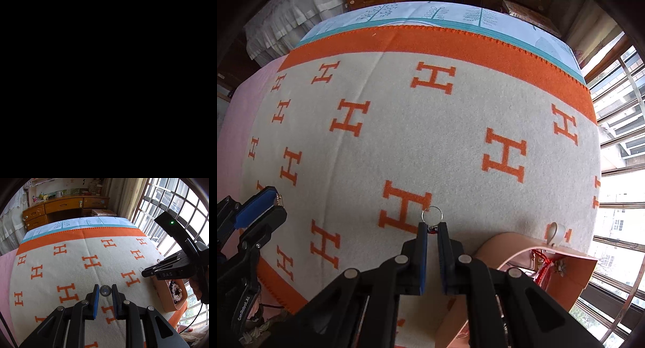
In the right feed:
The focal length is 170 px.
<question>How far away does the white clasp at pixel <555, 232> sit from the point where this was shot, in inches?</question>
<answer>4.3 in</answer>
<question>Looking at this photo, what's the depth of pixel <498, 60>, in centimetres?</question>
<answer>15.6 cm</answer>
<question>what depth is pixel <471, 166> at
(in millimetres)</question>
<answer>149 mm</answer>
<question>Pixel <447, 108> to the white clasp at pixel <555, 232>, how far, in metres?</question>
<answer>0.159 m</answer>
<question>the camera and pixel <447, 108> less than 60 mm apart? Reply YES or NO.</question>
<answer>NO</answer>
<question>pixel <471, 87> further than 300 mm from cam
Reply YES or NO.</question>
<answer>NO</answer>
